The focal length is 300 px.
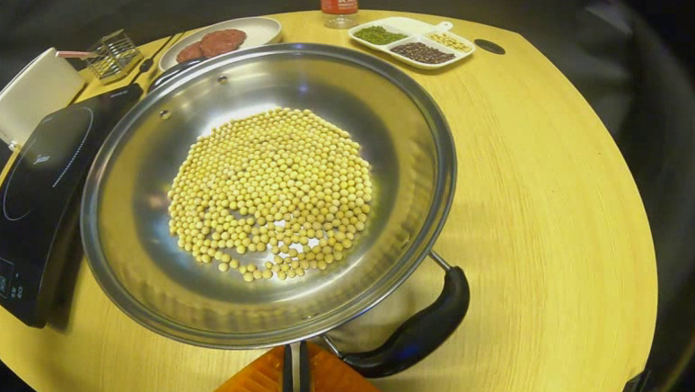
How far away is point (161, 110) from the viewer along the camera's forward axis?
21.1 centimetres

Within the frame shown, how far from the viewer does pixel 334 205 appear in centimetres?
20.3

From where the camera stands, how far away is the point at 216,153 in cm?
22.8

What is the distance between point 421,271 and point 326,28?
0.47 m

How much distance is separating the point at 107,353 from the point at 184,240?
0.477ft

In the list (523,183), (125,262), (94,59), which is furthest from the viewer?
(94,59)

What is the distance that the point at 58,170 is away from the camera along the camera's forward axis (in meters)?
0.20

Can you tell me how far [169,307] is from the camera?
13.1 centimetres

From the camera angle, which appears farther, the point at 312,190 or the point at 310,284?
the point at 312,190

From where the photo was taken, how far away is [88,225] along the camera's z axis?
139mm

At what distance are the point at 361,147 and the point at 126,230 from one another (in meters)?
0.20

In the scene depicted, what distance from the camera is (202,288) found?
0.526 ft

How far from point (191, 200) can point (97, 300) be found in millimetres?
147

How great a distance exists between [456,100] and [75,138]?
1.504 ft

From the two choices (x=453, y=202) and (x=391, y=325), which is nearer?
(x=391, y=325)

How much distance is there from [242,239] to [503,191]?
0.23 metres

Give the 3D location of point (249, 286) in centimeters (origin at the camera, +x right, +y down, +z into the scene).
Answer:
(-6.2, 6.6, 16.9)

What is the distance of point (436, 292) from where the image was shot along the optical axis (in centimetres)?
18.7

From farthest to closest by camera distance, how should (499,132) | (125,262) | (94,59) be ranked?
(94,59)
(499,132)
(125,262)

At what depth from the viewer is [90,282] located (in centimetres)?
17.9

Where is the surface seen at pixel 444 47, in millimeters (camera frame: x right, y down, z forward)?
(153, -246, 352)

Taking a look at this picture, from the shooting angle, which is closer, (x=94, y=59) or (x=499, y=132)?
(x=499, y=132)

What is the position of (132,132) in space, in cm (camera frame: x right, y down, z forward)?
(-18.0, -7.0, 19.3)
